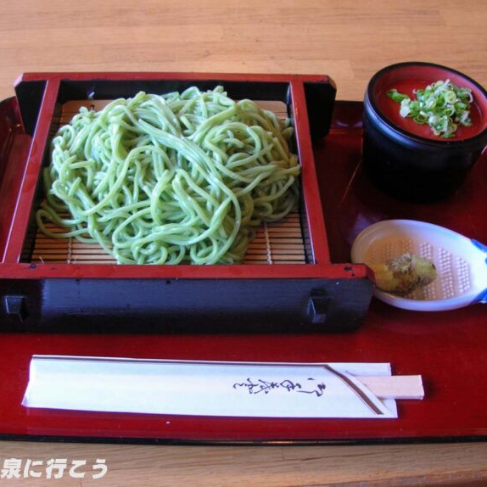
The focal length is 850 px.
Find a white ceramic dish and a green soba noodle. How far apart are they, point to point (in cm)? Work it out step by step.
White ceramic dish: pixel (450, 262), depth ≈ 52.5 cm
Green soba noodle: pixel (170, 178), depth ≈ 50.1 cm
Difference in the image plane ≈ 17.7 cm
Depth difference = 52.5 − 50.1 = 2.4 cm
Distance = √(difference in the image plane² + depth difference²) = √(17.7² + 2.4²) = 17.9 cm
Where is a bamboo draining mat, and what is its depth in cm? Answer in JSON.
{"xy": [259, 250], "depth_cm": 51.3}
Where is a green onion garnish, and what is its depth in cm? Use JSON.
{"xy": [437, 107], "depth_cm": 52.9}
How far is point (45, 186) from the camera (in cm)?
51.8
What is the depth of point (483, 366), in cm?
48.6
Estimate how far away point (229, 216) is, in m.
0.503
